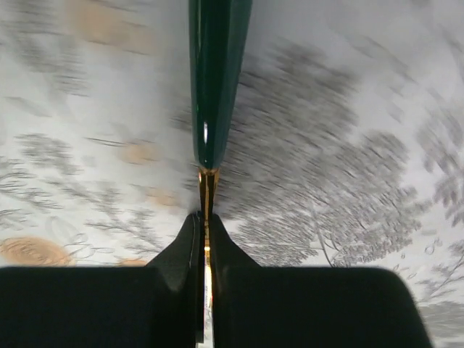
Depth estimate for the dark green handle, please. 7 cm
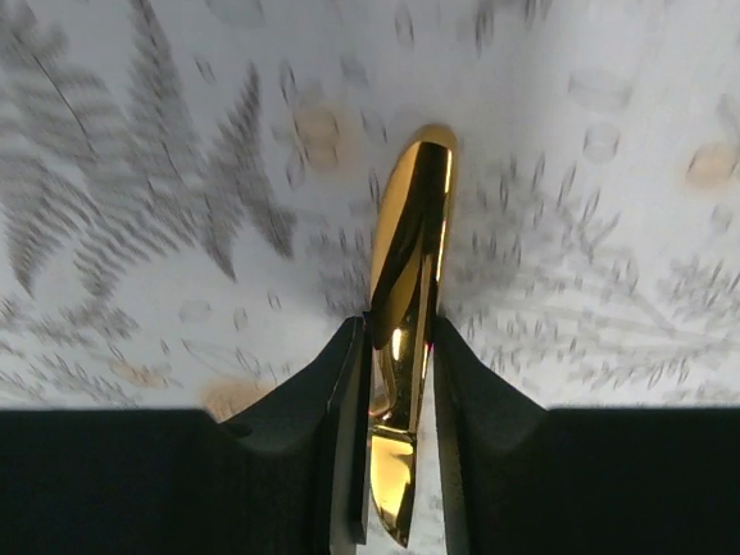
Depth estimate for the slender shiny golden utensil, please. 12 cm
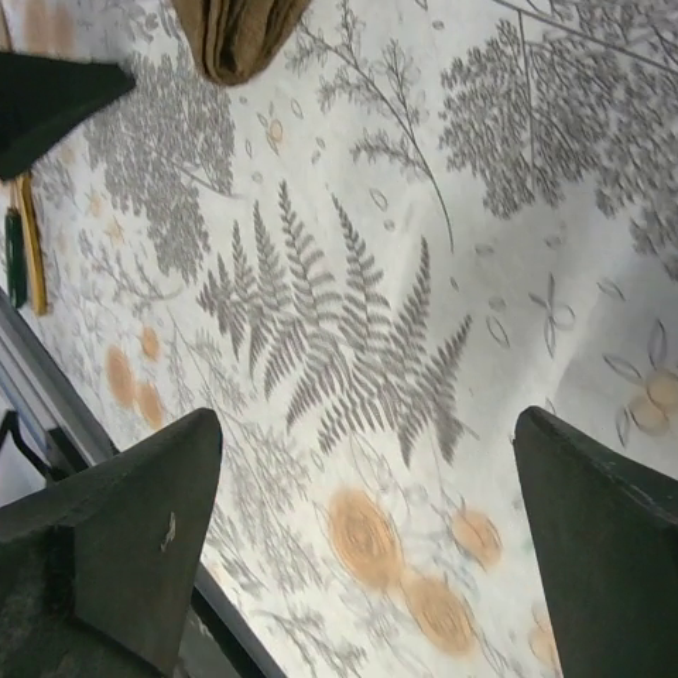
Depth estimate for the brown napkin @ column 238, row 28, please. 21 cm
